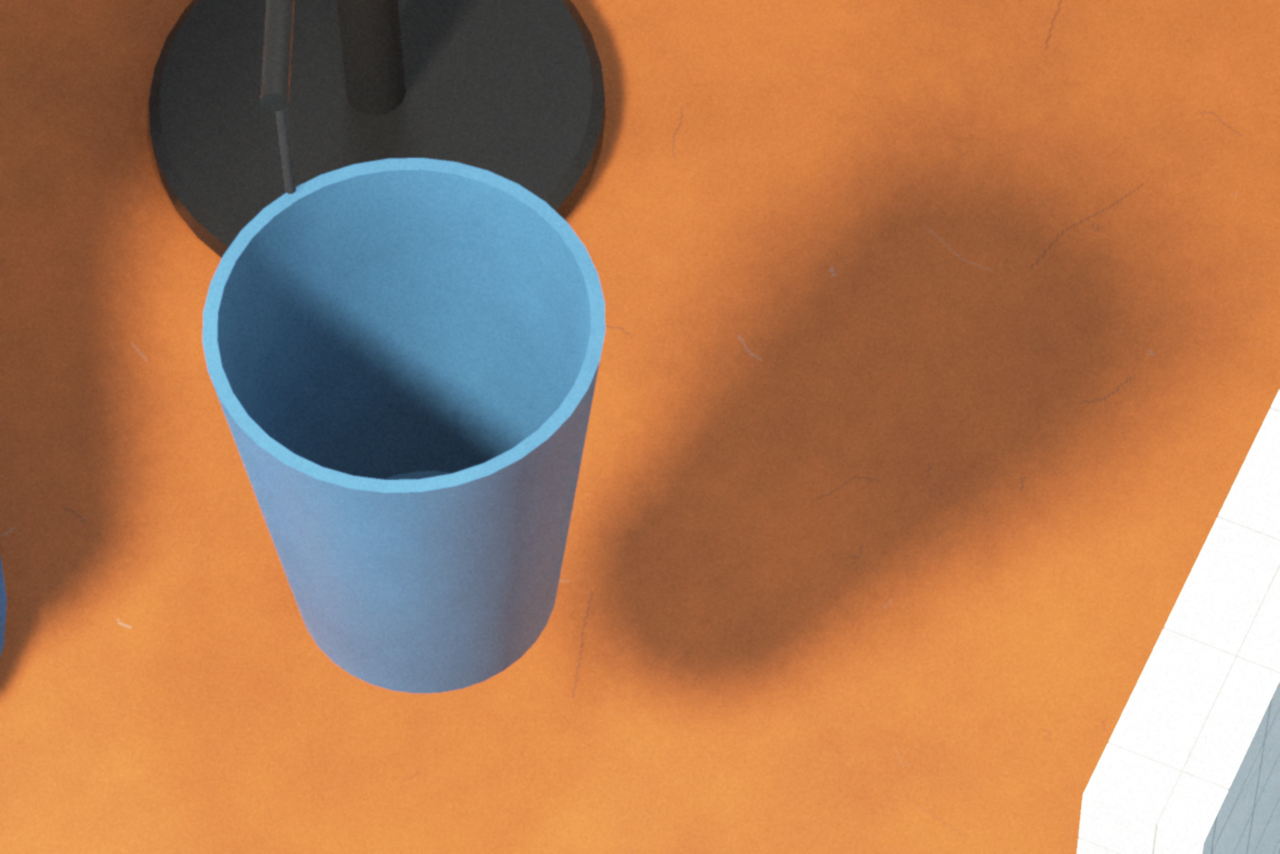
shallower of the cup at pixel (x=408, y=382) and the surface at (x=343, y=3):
The cup at pixel (x=408, y=382)
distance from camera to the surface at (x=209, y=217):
4.5 ft
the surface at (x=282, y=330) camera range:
3.8 ft
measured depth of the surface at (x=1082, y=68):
4.6 ft
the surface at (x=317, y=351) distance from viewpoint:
3.8 ft
